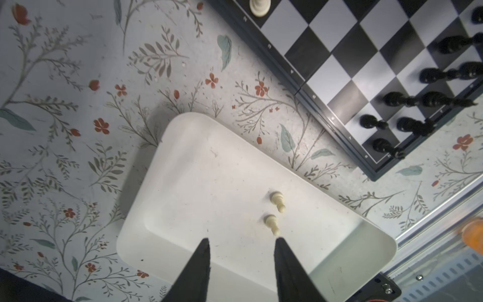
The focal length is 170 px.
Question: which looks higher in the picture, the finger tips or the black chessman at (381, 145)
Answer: The black chessman at (381, 145)

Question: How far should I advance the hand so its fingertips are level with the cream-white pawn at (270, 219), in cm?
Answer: 9.0 centimeters

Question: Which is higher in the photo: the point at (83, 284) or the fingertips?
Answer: The fingertips

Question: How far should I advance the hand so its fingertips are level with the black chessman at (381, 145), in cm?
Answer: 8.4 centimeters

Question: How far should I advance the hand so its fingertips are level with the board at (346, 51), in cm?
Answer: 9.9 centimeters

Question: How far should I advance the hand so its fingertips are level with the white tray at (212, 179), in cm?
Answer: 10.4 centimeters

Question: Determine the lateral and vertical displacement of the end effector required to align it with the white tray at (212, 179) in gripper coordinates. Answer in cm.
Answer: 3.3 centimeters to the left, then 3.0 centimeters down

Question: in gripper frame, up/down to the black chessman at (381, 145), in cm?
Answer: 2.0 centimeters up

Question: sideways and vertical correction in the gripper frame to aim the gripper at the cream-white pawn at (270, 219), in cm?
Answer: 3.8 centimeters to the right, then 7.6 centimeters down

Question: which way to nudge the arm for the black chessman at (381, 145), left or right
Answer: Right

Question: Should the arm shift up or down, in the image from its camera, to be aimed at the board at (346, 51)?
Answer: Up

